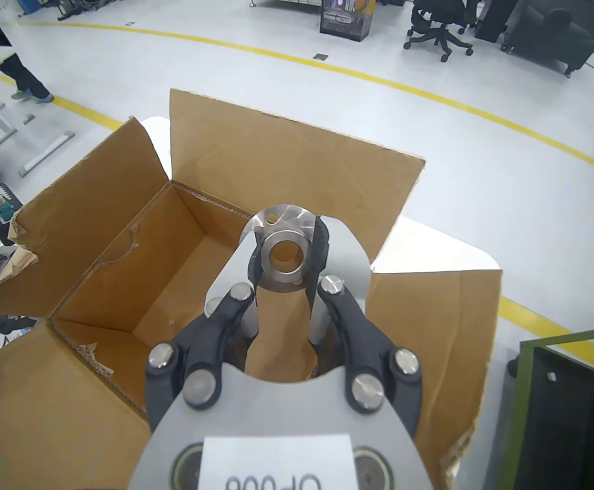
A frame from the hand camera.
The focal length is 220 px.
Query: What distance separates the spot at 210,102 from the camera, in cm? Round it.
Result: ~26 cm
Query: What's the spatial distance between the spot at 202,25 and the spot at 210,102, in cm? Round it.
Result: ~326 cm
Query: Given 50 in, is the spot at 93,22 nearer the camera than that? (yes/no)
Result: no
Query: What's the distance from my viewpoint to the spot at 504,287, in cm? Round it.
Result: ~98 cm
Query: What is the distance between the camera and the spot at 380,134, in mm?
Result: ~1505 mm
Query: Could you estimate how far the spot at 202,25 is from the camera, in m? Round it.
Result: ~2.43 m
